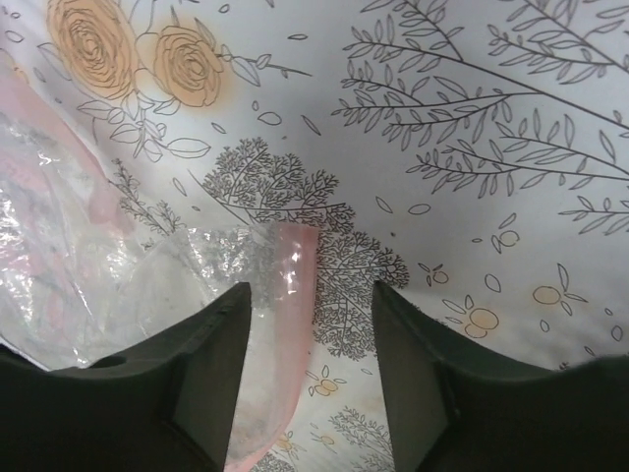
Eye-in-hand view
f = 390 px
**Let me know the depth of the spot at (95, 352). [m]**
0.285 m.

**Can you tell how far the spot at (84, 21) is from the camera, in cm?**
I'd estimate 13.6 cm.

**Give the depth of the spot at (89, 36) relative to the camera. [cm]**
I'd estimate 13.9 cm.

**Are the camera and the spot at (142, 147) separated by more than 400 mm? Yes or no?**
no

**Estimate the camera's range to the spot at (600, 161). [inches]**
About 4.1 in from the camera.

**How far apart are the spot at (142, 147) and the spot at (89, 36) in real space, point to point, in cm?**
Roughly 4.3 cm.

